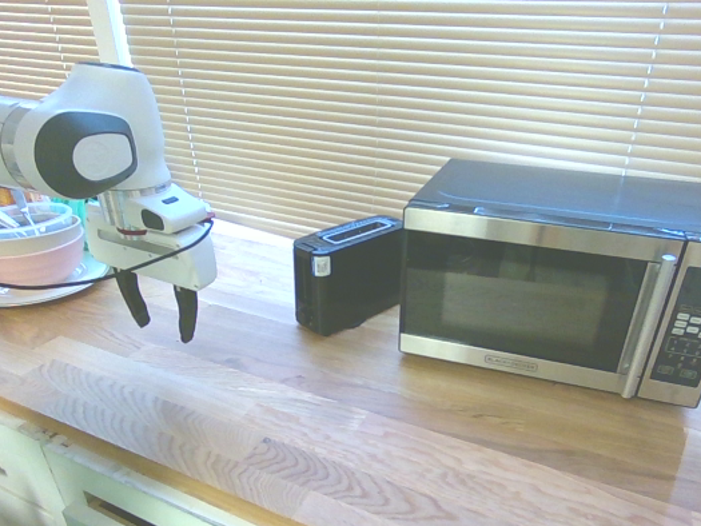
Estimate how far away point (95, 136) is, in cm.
51.9
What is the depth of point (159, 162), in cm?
62.2
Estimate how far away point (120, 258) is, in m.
0.696
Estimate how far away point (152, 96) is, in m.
0.593
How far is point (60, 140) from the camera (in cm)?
49.8
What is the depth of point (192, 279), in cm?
64.8
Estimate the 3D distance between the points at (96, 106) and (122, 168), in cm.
6.3
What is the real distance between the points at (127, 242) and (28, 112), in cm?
20.1
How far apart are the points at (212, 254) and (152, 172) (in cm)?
11.5
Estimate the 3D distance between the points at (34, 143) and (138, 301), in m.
0.288
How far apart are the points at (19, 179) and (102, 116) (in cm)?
10.4
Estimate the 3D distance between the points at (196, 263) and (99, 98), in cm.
19.8
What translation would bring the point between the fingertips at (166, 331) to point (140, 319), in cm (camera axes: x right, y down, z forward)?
-3.9, -1.7, 0.5
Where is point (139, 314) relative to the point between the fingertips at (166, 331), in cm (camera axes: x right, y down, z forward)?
-3.8, -2.5, 0.1
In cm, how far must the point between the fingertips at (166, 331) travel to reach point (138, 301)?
5.8
